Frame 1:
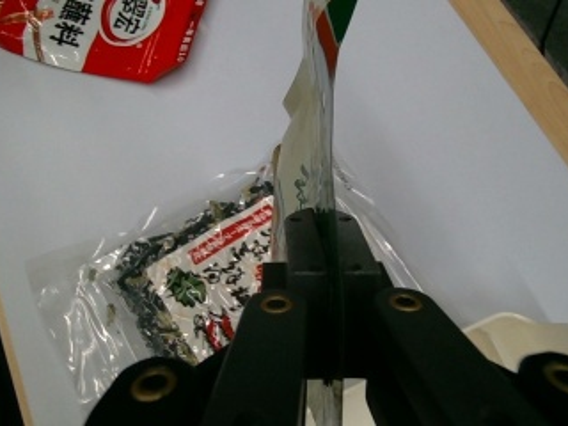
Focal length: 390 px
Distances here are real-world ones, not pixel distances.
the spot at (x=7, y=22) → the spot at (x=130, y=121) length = 15.6 cm.
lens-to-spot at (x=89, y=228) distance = 32.6 cm.
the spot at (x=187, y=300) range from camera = 29.9 cm.
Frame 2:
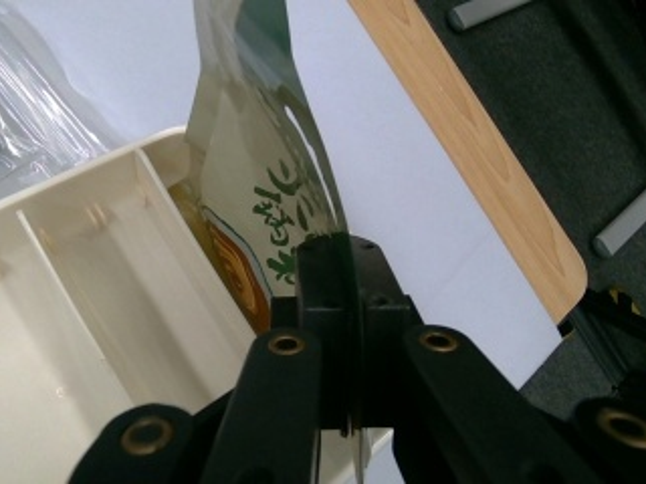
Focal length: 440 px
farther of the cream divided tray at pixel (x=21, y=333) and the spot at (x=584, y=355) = The spot at (x=584, y=355).
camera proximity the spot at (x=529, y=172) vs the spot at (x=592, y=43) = The spot at (x=529, y=172).
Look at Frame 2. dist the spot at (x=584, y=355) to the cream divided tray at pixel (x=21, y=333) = 143.3 cm.
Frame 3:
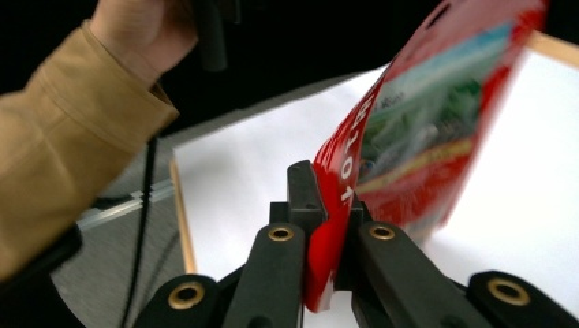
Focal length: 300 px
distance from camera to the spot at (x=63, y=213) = 28.9 cm.
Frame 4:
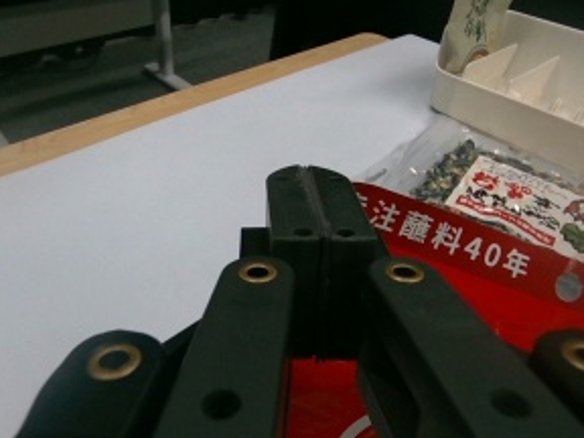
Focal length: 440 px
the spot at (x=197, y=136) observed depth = 43.2 cm.
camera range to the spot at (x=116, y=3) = 169.2 cm.
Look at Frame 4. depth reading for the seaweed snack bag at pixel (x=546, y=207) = 37.4 cm.
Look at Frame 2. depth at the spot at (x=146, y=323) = 20.9 cm.
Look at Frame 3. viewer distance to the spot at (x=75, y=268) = 109.4 cm.
